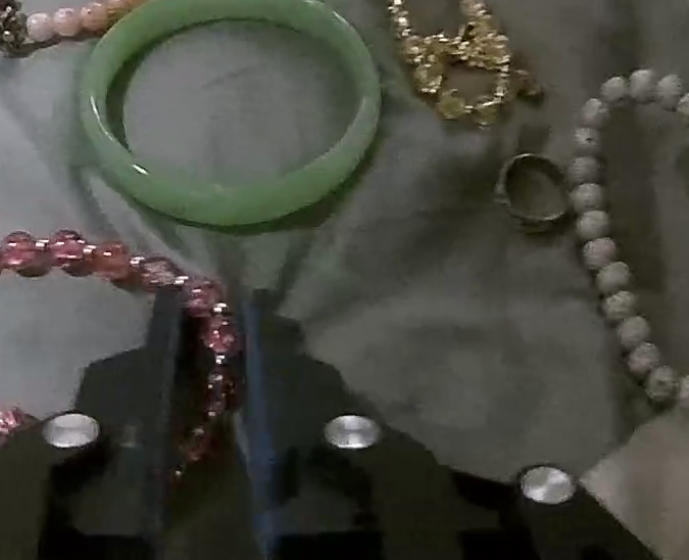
Query: If I'm looking through this camera, how far away is point [133, 19], in m? Round it.
Result: Close to 0.15 meters.
Query: How much distance lies between point [285, 446] and point [652, 148], point to point, in m? Round it.
Result: Somewhere around 0.14 meters.
Query: In this picture, how far from the camera is point [285, 446], in m? Round it.
Result: It's roughly 0.09 meters from the lens.
Query: Is point [652, 148] less than 0.08 meters away from where the picture was taken? True or false?
Result: False
Query: Need depth of point [115, 503] from the camera. [m] Round it.
Result: Point [115, 503] sits about 0.07 meters away.
Query: How far from the camera would you say point [135, 7] is, in m? Round it.
Result: I'd say 0.16 meters.
Query: What's the 3D distance point [133, 19] to point [115, 503], in m? Round it.
Result: About 0.13 meters, straight-line.
Query: Given 0.1 meters, is point [317, 444] nearer the camera than that? True or false?
Result: True
